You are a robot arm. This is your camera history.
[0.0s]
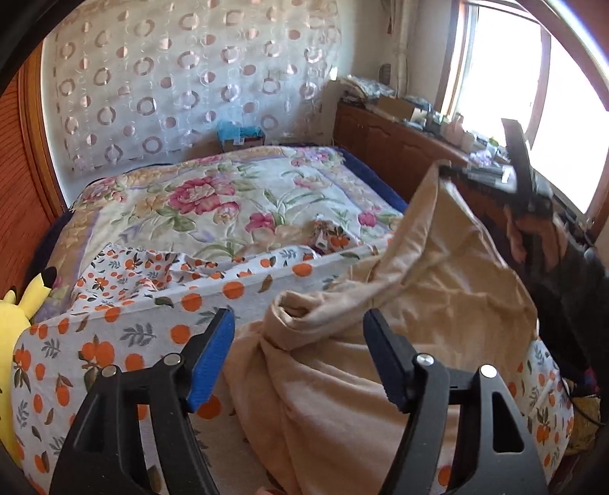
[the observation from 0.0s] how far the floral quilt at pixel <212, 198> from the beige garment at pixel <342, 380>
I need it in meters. Roughly 0.775 meters in a straight line.
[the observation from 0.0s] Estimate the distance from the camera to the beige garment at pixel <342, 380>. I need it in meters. Its depth is about 0.131 meters.
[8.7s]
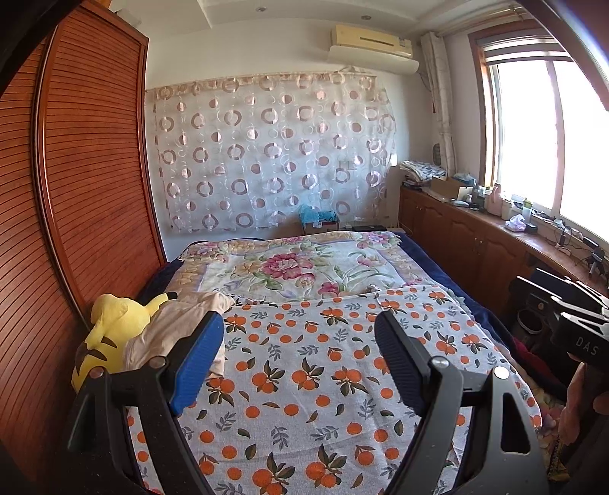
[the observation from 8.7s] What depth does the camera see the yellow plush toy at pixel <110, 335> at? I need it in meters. I'd estimate 0.460 meters.
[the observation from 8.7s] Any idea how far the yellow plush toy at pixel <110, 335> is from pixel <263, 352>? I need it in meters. That's roughly 0.455 meters.
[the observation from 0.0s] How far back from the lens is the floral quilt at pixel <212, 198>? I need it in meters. Close to 0.775 meters.
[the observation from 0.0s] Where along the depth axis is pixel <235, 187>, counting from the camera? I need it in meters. It's about 0.846 meters away.
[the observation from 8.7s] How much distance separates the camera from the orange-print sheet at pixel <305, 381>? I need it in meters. 0.320 meters from the camera.
